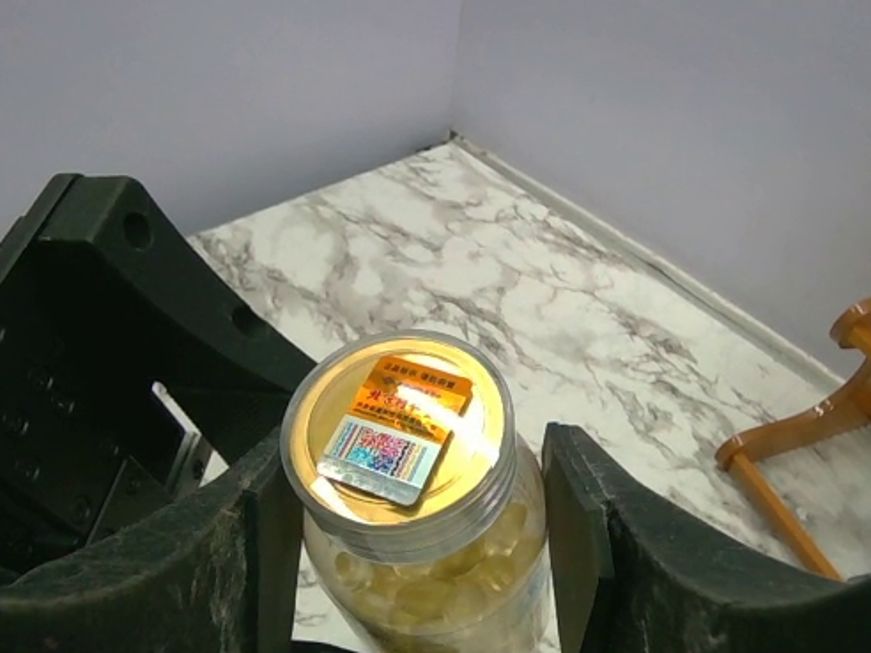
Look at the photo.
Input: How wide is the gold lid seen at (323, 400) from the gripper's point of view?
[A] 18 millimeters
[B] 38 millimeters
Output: B
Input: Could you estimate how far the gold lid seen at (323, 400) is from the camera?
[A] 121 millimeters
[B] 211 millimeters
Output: A
